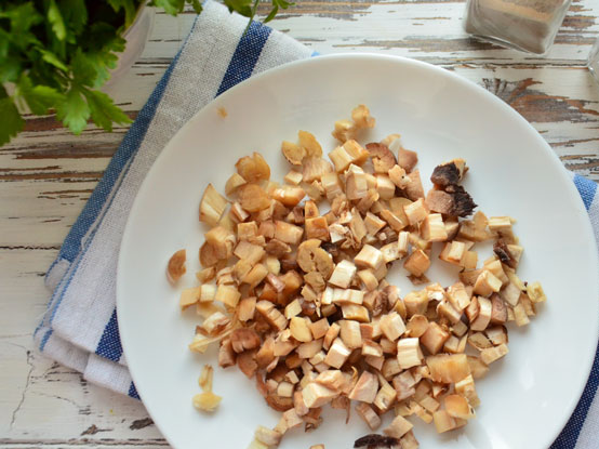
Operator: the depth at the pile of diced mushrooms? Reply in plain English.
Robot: The pile of diced mushrooms appears at a camera distance of 43.3 centimetres.
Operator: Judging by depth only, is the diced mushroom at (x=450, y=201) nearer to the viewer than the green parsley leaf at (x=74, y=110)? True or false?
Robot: false
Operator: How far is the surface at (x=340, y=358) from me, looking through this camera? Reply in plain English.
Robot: The estimated depth of the surface at (x=340, y=358) from the camera is 42.8 centimetres.
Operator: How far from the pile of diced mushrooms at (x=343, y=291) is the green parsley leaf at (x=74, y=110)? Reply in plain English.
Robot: The distance from the green parsley leaf at (x=74, y=110) to the pile of diced mushrooms at (x=343, y=291) is 14.1 centimetres.
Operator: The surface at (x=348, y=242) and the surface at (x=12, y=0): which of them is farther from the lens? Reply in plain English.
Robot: Comparing how far the surface at (x=348, y=242) and the surface at (x=12, y=0) are from the camera, the farther is the surface at (x=348, y=242).
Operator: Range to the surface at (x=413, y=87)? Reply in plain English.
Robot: From the lens, the surface at (x=413, y=87) is about 44.9 centimetres away.
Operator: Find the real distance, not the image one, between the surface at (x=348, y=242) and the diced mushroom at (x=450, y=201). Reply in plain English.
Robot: The surface at (x=348, y=242) and the diced mushroom at (x=450, y=201) are 5.1 centimetres apart.
